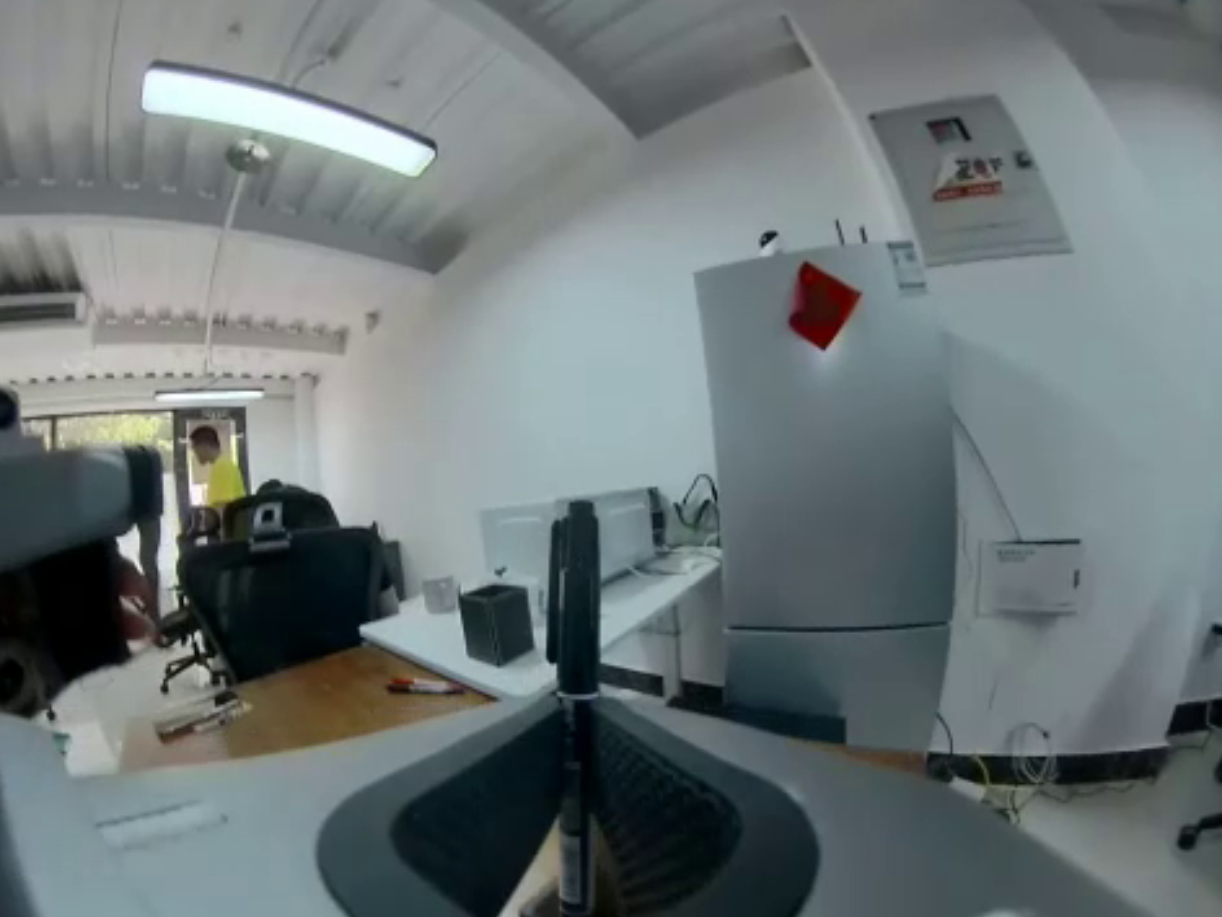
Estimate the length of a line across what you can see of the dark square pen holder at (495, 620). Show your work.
Real size ≈ 11.1 cm
Edges: (464, 629), (528, 621)
Size in the image = sqrt((528 - 464)^2 + (629 - 621)^2) = 64 px
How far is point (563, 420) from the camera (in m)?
1.957
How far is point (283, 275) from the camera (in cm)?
230.4
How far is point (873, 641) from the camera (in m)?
0.716
